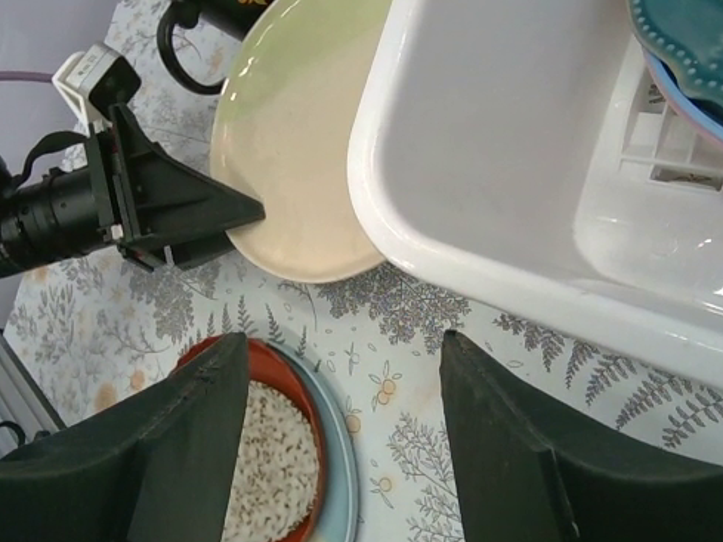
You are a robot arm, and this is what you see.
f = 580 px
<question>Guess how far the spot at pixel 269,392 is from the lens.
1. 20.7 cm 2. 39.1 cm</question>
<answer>2.</answer>
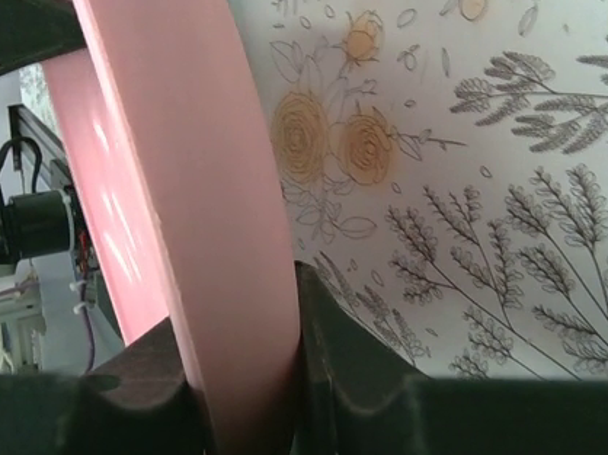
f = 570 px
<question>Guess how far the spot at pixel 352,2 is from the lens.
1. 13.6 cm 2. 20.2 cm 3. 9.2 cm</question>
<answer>2.</answer>
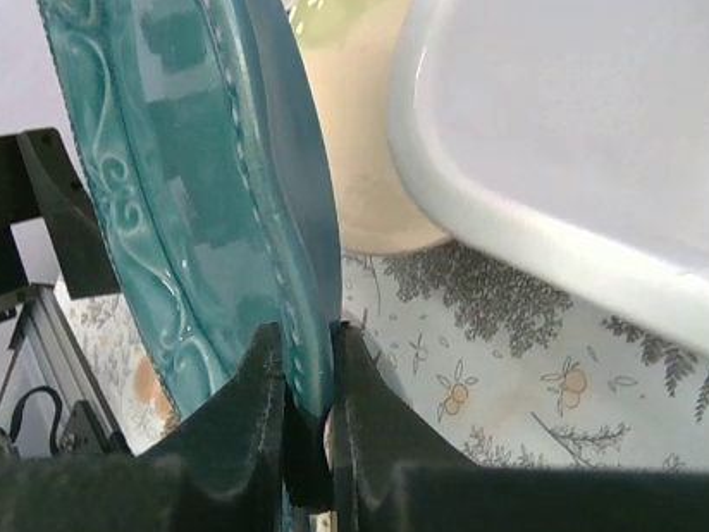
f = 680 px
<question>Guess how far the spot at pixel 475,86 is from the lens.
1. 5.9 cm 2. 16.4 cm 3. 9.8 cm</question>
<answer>2.</answer>
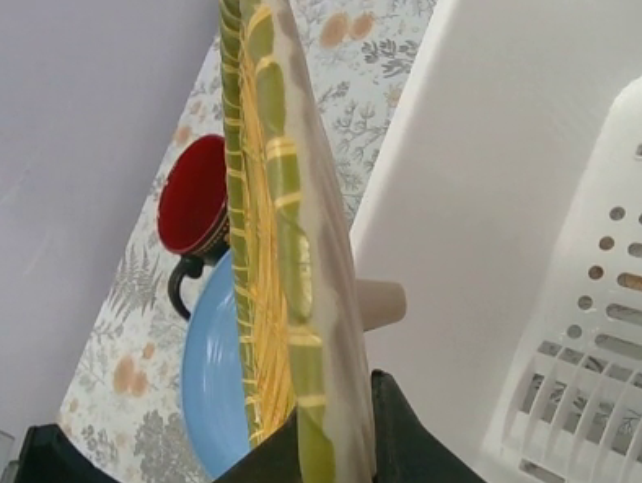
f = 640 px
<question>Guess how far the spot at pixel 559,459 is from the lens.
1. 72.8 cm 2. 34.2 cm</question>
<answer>2.</answer>
